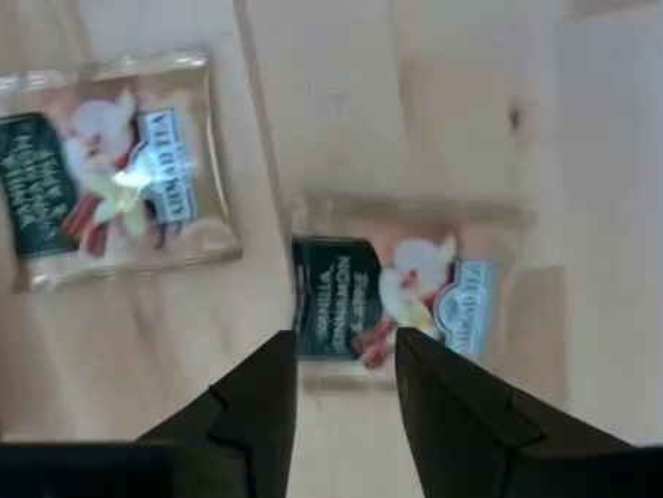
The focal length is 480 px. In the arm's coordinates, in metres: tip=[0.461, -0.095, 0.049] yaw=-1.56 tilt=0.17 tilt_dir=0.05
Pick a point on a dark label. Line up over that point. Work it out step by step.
Dark label: at (19, 137)
Going straight down, the gripper lands at: (338, 302)
Offset right in the image: about -0.097 m
Offset up in the image: about 0.052 m
Image right, in the arm's axes = (cos(yaw), sin(yaw)) = (cos(-1.56), sin(-1.56)) = (0.011, -1.000)
Image up, in the arm's axes = (-sin(yaw), cos(yaw)) = (1.000, 0.011)
Move = offset right * image right + offset up * image up = -0.097 * (0.011, -1.000) + 0.052 * (1.000, 0.011) = (0.051, 0.098) m
Goal = tip + move = (0.461, -0.095) + (0.051, 0.098) = (0.512, 0.003) m
Distance to move = sqrt(0.051^2 + 0.098^2) = 0.110 m
Lined up already (within 0.02 m)? 0.110 >= 0.02, so no
